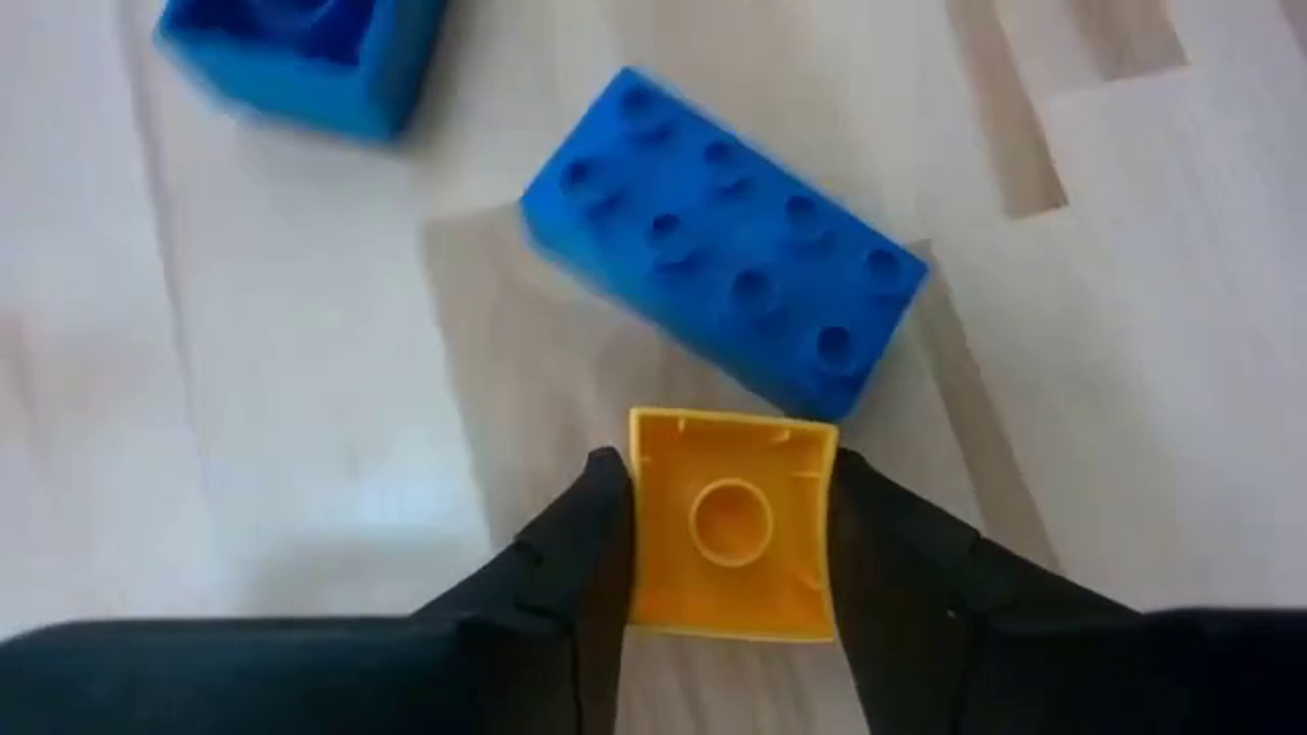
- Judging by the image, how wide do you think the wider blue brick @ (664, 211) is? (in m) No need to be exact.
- Approximately 0.03 meters.
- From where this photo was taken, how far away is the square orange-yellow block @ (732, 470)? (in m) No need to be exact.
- 0.10 meters from the camera.
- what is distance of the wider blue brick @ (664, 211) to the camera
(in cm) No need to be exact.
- I'd estimate 10 centimeters.
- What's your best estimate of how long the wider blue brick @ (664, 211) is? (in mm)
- I make the wider blue brick @ (664, 211) about 60 millimeters.
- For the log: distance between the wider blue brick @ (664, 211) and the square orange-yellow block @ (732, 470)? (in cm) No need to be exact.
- I get 4 centimeters.
